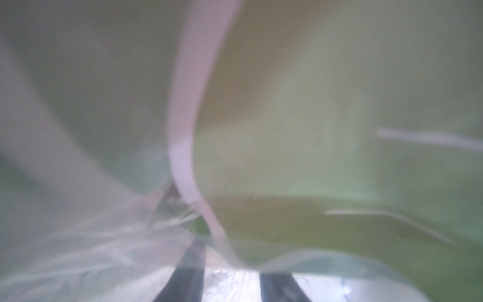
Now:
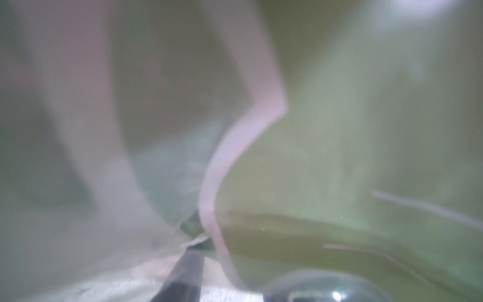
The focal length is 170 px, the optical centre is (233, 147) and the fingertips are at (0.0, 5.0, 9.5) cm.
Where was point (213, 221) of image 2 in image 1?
[199, 197]
